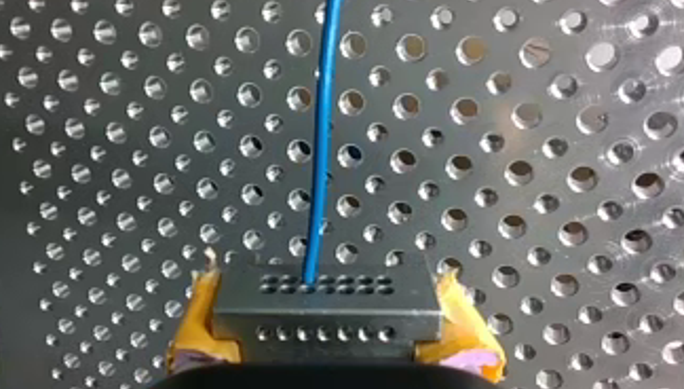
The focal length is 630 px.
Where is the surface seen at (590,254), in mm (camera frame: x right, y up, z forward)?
(87, -21, 227)

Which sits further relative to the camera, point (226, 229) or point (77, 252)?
point (77, 252)

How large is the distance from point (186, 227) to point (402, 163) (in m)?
0.097

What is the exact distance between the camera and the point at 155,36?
0.245 meters

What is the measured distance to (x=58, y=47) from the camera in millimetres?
256

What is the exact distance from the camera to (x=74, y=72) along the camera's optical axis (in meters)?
0.258

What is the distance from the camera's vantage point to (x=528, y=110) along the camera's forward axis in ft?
0.710

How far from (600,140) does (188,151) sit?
15.3 cm

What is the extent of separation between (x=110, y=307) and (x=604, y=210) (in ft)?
0.713

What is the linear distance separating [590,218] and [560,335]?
0.159 ft

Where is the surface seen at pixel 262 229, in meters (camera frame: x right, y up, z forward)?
(-0.033, -0.014, 0.259)

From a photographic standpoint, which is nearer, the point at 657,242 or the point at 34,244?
the point at 657,242

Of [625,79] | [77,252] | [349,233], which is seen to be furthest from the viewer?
[77,252]

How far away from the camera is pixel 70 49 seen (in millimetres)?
254

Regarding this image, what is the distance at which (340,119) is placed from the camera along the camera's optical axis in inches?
9.22

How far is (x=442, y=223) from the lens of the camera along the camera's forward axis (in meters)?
0.238

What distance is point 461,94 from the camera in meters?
0.220
